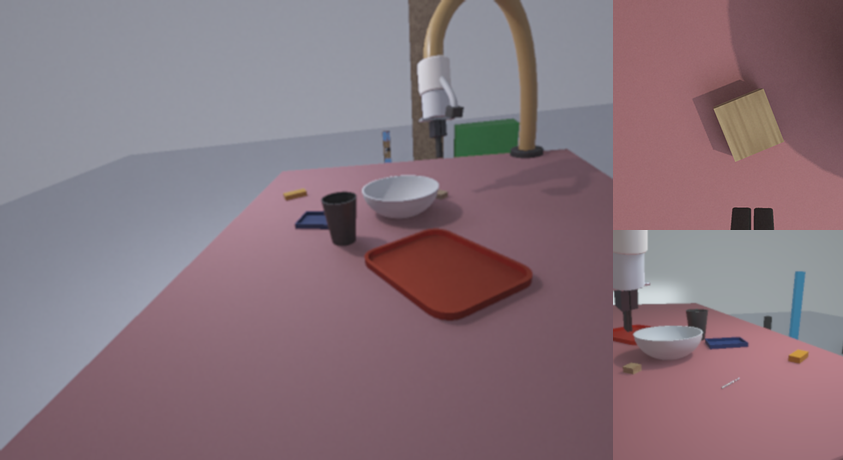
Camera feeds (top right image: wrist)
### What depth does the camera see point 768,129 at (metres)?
I'd say 0.185 m.

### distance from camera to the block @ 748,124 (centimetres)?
Roughly 18.4 cm from the viewpoint.

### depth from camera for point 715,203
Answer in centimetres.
20.1 cm from the camera.

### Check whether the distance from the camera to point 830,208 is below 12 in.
yes

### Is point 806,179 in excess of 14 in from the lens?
no

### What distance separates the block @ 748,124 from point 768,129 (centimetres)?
I get 1.0 cm.

